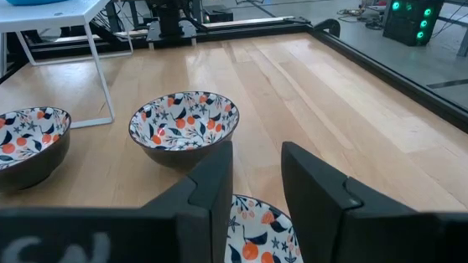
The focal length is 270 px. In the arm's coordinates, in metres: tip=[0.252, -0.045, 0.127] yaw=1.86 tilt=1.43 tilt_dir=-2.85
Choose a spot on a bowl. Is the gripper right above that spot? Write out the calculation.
Bowl: pixel (257, 231)
Where the gripper would land: below the picture
Error right in the picture ≈ 0.004 m
Error up in the picture ≈ 0.046 m
Picture right, in the arm's axes = (cos(yaw), sin(yaw)) = (cos(1.86), sin(1.86)) = (-0.285, 0.958)
Picture up, in the arm's axes = (-sin(yaw), cos(yaw)) = (-0.958, -0.285)
Move = error right × picture right + error up × picture up = 0.004 × (-0.285, 0.958) + 0.046 × (-0.958, -0.285) = (-0.045, -0.009) m
New position = tip + move = (0.252, -0.045) + (-0.045, -0.009) = (0.207, -0.054) m
Length of the move = √((-0.045)² + (-0.009)²) = 0.046 m
Lined up (within 0.02 m)? 0.046 ≥ 0.02, so no
